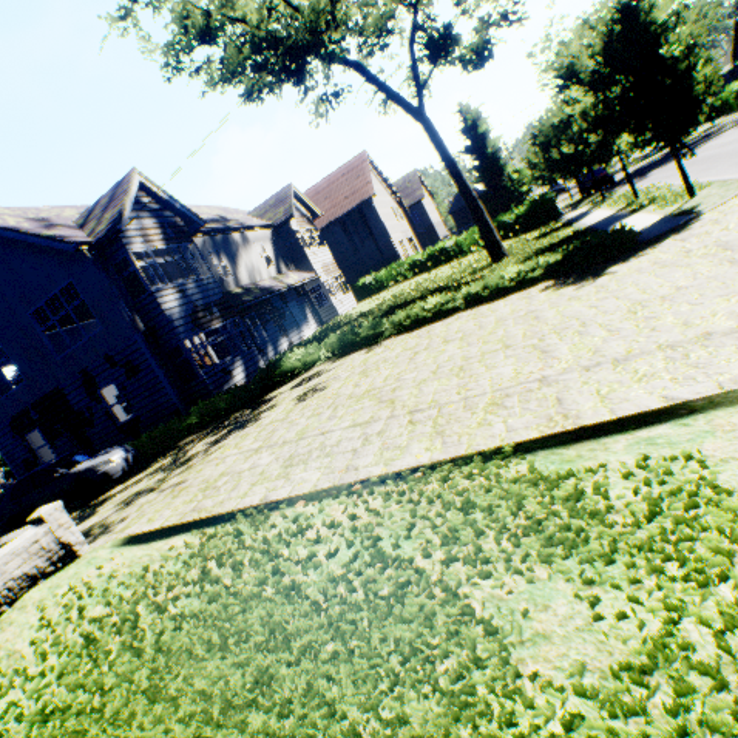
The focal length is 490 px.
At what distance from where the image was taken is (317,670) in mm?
3670

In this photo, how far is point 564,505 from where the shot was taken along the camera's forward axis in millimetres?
4471

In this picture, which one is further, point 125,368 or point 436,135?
point 436,135

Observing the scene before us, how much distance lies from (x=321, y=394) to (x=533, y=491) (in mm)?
7825

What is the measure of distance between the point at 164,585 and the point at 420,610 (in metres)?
3.63

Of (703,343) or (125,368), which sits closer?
(703,343)

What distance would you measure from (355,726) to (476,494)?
256 cm

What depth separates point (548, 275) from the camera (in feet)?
47.8

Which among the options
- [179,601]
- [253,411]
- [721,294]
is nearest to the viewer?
[179,601]

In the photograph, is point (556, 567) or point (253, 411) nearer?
point (556, 567)

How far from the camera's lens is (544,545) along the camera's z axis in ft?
13.4

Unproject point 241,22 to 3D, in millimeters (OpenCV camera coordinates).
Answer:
(-5581, -14880, 21278)

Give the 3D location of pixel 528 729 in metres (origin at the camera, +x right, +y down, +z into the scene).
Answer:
(0.86, 1.97, 2.73)

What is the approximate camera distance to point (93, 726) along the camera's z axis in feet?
12.9

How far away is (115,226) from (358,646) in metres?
15.9

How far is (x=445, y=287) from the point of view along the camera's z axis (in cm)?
2126

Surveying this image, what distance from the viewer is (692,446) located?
4655 mm

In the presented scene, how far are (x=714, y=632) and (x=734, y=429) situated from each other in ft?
7.67

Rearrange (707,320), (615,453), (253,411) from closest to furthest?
(615,453) < (707,320) < (253,411)

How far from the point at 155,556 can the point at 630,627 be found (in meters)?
6.13

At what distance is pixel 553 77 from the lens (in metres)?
22.0

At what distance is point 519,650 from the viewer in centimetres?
329

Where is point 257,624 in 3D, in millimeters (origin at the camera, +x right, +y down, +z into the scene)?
(-1043, 2353, 4384)
